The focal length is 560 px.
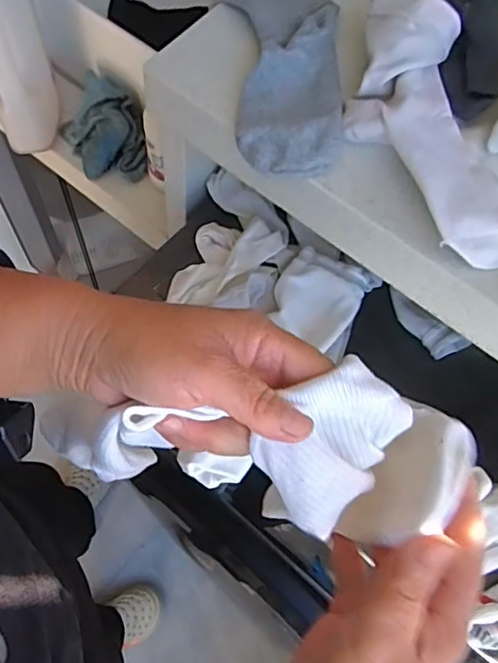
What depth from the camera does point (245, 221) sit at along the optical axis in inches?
22.32

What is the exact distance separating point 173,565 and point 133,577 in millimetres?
92

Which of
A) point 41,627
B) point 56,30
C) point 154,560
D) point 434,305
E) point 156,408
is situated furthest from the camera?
point 154,560

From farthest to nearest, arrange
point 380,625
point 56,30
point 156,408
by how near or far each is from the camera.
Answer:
point 56,30 > point 156,408 > point 380,625

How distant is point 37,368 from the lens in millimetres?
265

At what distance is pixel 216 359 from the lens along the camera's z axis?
23.9 cm

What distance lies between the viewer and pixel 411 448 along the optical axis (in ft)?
0.958

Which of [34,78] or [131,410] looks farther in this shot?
[34,78]

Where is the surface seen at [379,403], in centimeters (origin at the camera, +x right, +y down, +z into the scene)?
(6.0, 3.4, 26.3)

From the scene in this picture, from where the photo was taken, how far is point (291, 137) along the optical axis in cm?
41.1

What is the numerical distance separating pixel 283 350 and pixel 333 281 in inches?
10.48

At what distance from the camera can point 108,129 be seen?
688mm

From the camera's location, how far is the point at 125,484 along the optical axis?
1.211 meters

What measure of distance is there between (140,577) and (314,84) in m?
1.070

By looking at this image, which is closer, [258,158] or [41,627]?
[41,627]

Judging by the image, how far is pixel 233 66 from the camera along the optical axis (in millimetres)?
453

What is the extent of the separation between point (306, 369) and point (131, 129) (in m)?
0.526

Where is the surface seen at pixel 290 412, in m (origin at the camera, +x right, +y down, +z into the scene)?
(0.018, 0.037, 0.252)

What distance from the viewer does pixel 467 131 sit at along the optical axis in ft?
1.426

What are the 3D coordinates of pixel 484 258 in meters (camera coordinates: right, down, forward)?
(0.154, -0.046, 0.392)

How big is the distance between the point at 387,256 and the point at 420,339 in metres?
0.134

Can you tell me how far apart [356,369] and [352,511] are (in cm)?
9.3

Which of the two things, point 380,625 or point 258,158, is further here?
point 258,158
